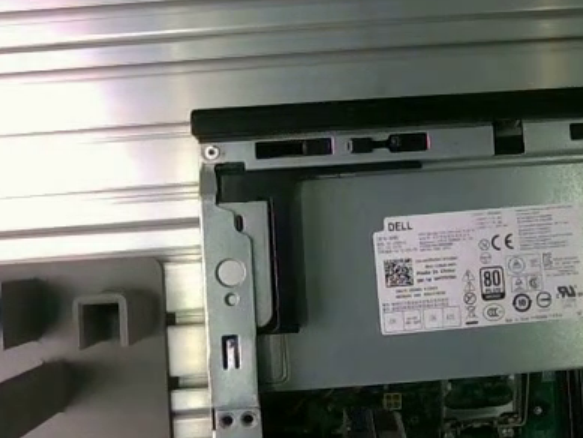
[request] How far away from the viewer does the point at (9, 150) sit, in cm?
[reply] 38.6 centimetres
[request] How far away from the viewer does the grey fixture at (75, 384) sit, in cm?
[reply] 37.4 centimetres
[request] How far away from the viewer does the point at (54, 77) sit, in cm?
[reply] 38.6 centimetres
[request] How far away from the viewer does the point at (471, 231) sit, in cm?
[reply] 21.3 centimetres
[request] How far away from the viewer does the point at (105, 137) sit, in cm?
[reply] 38.3 centimetres
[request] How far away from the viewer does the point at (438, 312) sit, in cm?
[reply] 21.3 centimetres
